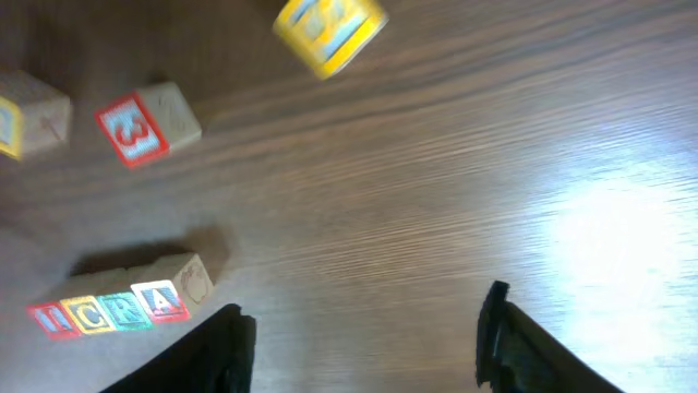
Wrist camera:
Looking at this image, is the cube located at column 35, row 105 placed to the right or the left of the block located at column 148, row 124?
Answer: left
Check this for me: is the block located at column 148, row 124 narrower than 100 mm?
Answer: yes
